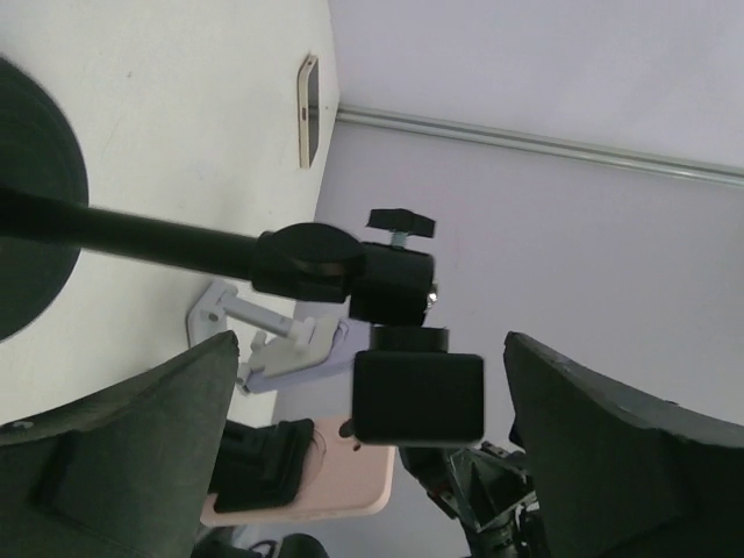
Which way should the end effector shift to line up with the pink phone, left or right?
left
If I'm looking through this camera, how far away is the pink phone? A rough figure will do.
30 cm
